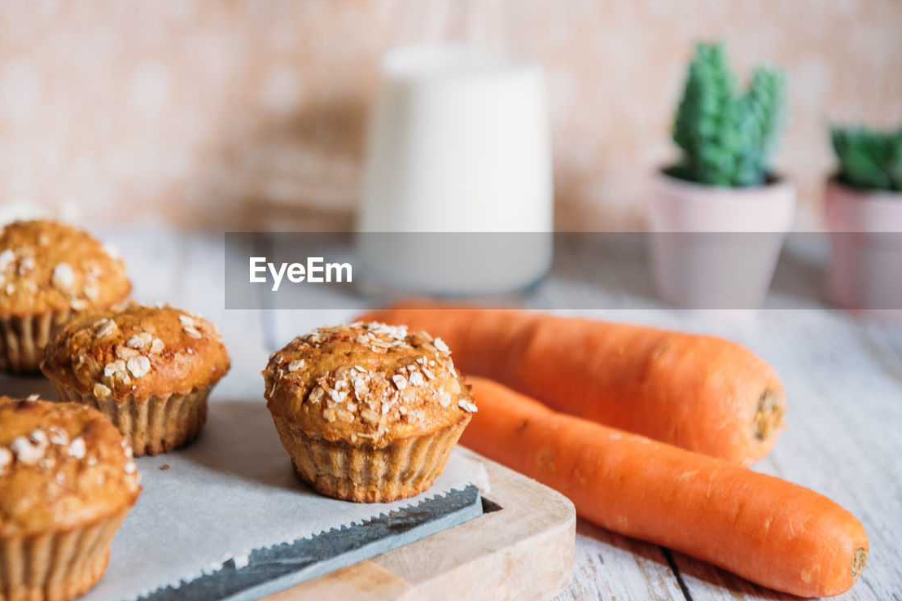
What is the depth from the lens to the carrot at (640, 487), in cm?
75.4
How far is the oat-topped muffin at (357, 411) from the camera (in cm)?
71.9
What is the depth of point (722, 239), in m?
0.973
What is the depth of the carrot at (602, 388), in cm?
81.5
